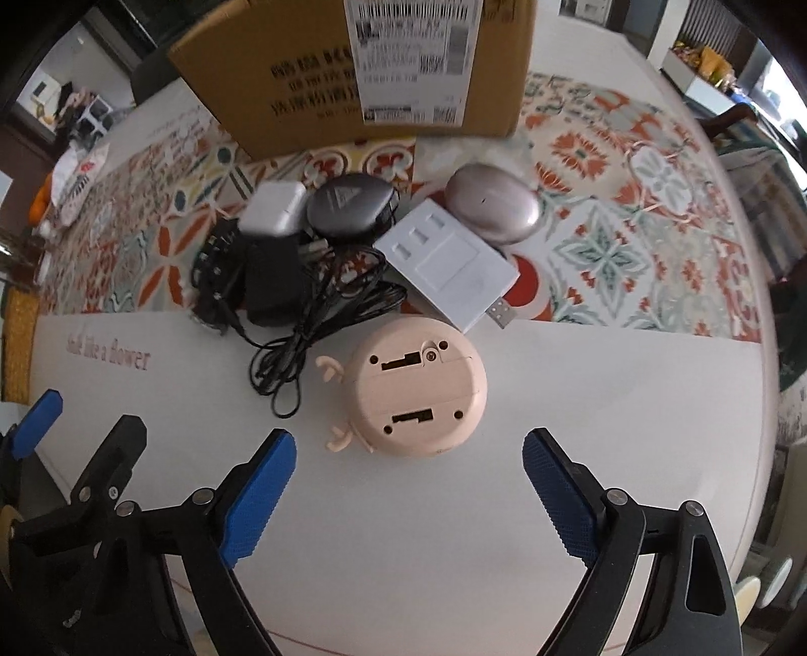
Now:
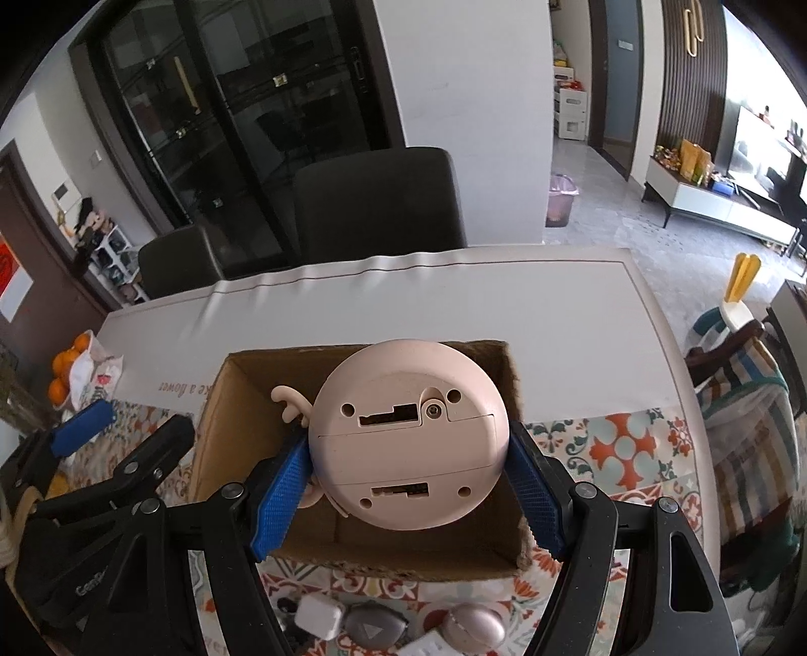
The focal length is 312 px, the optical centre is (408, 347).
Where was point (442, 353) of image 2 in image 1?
moved
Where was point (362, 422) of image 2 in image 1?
moved
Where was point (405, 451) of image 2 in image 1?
moved
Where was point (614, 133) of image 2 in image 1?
[635, 25]
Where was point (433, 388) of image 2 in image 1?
moved
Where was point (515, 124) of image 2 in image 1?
out of view
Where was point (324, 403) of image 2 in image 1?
moved
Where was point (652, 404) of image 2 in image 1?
[652, 103]
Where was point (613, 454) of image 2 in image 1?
[619, 110]
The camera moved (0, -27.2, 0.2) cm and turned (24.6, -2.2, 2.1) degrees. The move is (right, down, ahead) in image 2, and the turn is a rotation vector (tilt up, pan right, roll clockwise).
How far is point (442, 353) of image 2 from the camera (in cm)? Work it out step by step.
Same point in image 1: it moved, so can't triangulate
Estimated depth ≈ 10.0 cm
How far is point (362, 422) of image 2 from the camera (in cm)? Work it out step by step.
Same point in image 1: it moved, so can't triangulate
Estimated depth ≈ 9.7 cm
